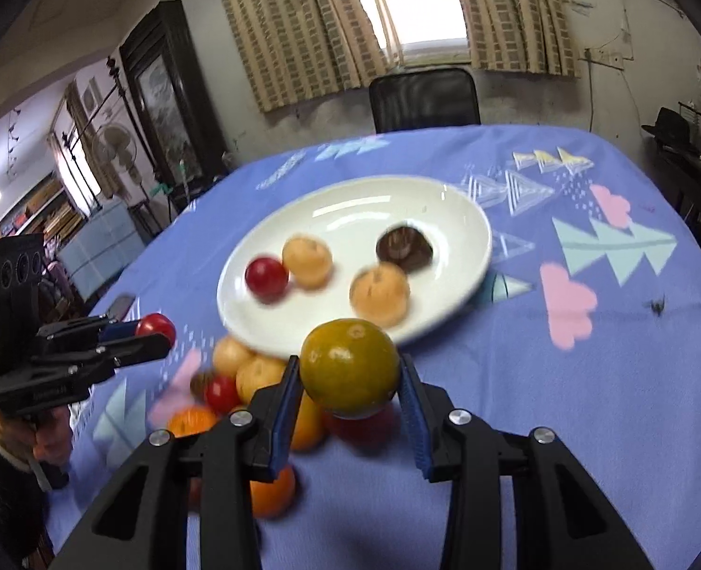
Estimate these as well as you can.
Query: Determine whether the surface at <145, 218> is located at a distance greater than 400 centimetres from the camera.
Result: nope
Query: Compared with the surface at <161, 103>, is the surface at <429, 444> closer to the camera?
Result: yep
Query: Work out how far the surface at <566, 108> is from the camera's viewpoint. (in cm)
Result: approx. 83.6 centimetres
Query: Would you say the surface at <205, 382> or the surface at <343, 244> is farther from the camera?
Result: the surface at <343, 244>
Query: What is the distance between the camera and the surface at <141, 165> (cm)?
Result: approx. 161.6 centimetres
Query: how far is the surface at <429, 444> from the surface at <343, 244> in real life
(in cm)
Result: approx. 25.2 centimetres
